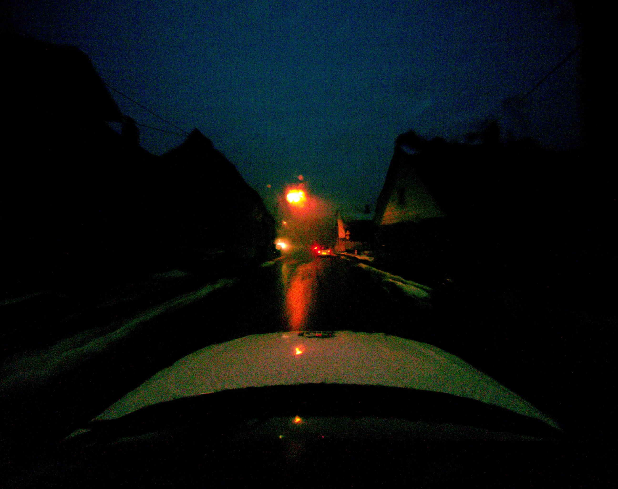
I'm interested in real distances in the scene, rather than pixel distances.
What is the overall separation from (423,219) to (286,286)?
7477 mm

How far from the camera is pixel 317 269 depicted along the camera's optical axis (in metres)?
14.1

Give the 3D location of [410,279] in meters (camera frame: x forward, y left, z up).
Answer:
(9.26, -3.89, -1.45)

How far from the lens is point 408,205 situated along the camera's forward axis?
12.5 metres

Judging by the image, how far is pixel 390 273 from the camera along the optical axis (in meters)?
11.4

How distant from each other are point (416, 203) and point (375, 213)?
456cm

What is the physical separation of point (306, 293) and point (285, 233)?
36938 millimetres

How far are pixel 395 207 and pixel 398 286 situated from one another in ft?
22.0

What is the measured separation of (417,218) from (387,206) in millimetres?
3304

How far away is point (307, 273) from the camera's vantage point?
39.8 feet

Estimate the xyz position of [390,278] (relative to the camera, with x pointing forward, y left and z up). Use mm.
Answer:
(9860, -3279, -1486)

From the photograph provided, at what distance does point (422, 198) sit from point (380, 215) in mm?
4672

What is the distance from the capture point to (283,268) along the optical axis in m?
43.4

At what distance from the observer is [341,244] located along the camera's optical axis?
1426 inches

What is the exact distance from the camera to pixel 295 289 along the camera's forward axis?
25.4 feet

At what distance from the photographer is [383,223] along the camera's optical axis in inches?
598

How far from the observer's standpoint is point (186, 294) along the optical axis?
6.41m

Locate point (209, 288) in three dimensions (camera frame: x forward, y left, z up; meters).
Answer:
(7.66, 3.42, -1.47)
